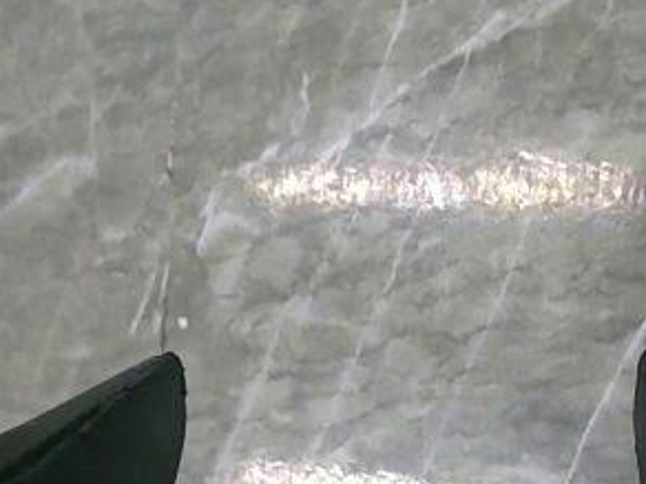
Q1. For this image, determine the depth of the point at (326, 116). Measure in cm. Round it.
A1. ~28 cm.

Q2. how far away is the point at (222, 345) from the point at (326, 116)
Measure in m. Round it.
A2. ~0.08 m.

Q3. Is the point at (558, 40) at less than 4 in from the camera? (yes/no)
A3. No.

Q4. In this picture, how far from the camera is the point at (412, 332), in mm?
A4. ~261 mm.

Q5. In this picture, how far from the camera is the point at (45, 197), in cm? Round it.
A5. ~34 cm.

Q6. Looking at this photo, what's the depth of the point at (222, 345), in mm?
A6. ~295 mm.

